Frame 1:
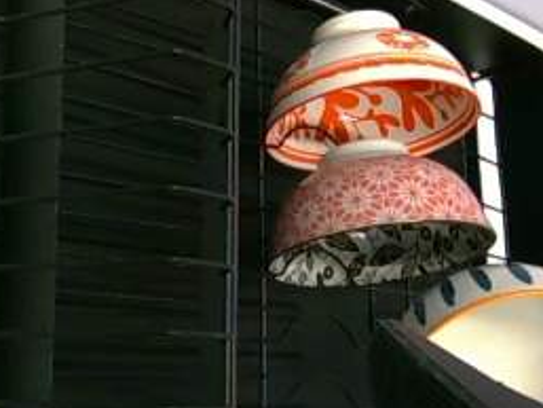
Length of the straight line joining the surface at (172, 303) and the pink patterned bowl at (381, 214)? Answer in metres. Roughly 0.12 m.
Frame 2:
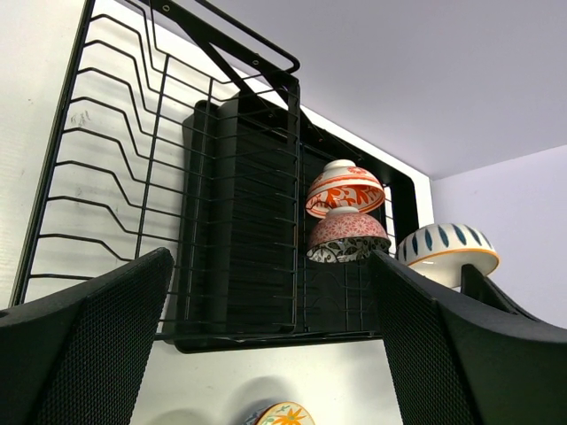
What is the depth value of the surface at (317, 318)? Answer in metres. Roughly 0.51 m.
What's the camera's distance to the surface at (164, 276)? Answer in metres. Roughly 0.14 m.
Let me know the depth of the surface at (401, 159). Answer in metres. Roughly 0.87 m.
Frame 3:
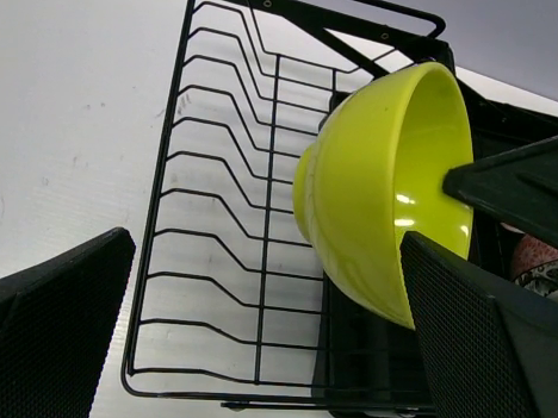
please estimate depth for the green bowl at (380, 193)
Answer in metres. Roughly 0.16 m.
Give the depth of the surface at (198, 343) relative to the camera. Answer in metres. Roughly 0.39 m.
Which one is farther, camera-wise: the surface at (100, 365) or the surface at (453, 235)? The surface at (453, 235).
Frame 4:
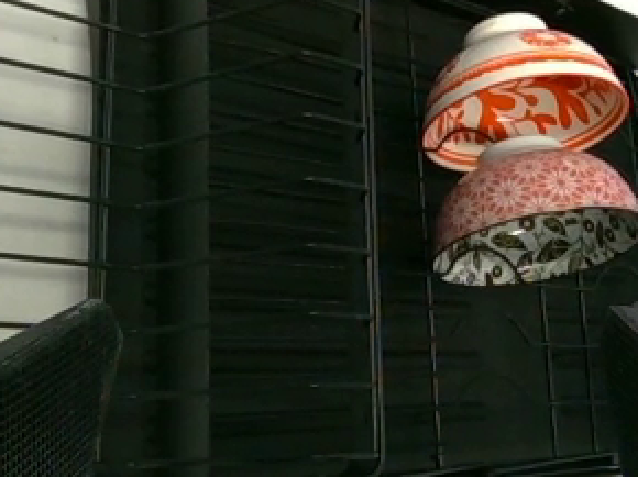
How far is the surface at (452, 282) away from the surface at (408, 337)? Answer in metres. Roughly 0.04 m.
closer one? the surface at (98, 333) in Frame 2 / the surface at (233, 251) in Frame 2 The surface at (98, 333) in Frame 2.
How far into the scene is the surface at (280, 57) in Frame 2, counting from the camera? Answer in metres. Roughly 0.51 m.
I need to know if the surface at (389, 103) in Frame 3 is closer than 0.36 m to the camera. Yes.
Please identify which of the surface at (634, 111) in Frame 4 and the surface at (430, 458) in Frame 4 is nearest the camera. The surface at (430, 458) in Frame 4.
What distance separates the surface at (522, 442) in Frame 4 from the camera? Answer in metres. Roughly 0.50 m.
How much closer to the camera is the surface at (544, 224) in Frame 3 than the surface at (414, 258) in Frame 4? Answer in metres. 0.27 m.
